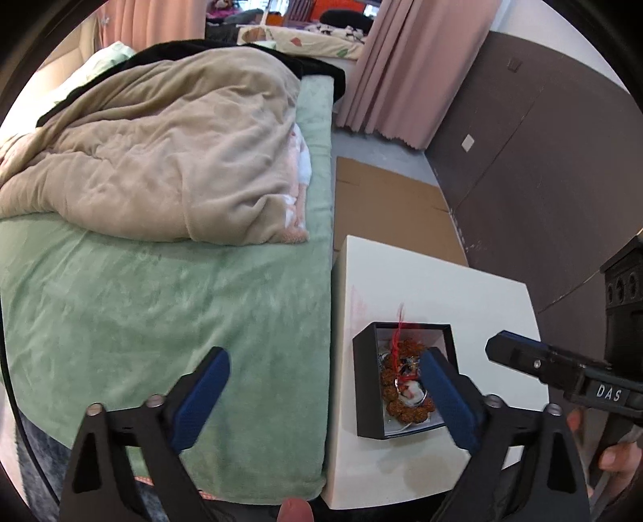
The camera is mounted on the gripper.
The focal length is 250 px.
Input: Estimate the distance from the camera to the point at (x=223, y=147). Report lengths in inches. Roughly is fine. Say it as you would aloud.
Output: twelve inches
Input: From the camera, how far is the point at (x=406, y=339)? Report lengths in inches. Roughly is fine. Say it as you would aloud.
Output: eleven inches
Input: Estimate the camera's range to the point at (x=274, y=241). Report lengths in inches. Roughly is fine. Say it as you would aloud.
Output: thirteen inches
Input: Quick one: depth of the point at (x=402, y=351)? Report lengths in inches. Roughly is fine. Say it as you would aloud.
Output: ten inches
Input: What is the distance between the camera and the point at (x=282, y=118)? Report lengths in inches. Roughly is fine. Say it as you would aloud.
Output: eighteen inches
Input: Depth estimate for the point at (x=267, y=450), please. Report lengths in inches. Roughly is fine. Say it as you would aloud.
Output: eight inches
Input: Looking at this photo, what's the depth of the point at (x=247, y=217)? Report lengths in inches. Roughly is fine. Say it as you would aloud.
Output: twelve inches
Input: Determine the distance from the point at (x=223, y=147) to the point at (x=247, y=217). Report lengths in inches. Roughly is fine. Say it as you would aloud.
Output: five inches
